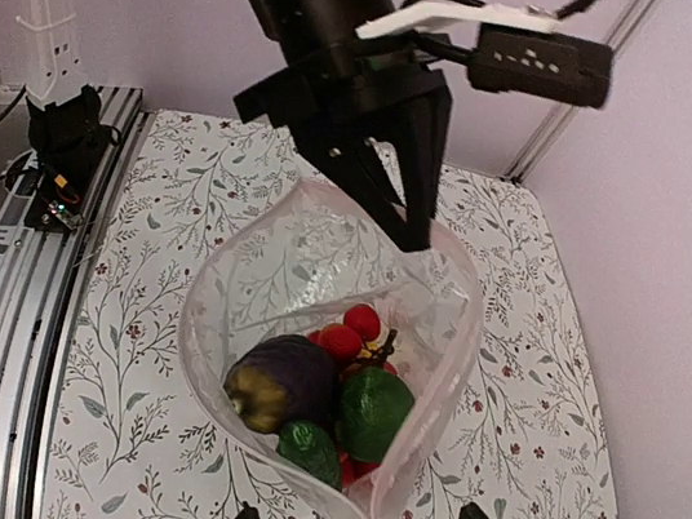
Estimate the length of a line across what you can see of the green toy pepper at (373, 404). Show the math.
Physical size ≈ 7.0 cm
Endpoints: (347, 451), (391, 373)
Size in pixels = sqrt((391 - 347)^2 + (451 - 373)^2) = 90 px
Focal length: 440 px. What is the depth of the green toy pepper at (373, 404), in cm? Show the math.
Distance from the camera = focal length * physical size / size in pixels = 440 * 7.0 / 90 = 34.2 cm
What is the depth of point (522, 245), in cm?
70.4
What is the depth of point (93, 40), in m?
0.543
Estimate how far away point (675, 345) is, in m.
0.474
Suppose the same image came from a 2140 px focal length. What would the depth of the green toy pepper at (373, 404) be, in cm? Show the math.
Distance from the camera = focal length * physical size / size in pixels = 2140 * 7.0 / 90 = 166.4 cm
